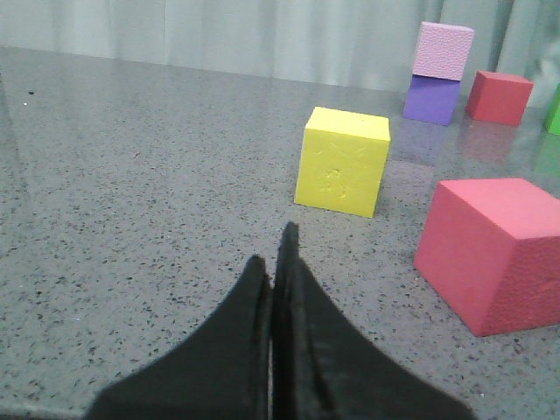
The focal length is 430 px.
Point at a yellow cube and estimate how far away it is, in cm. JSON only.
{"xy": [343, 159], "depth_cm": 30.6}
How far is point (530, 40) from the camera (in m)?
0.693
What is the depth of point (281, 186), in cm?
35.3
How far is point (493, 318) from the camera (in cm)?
21.7
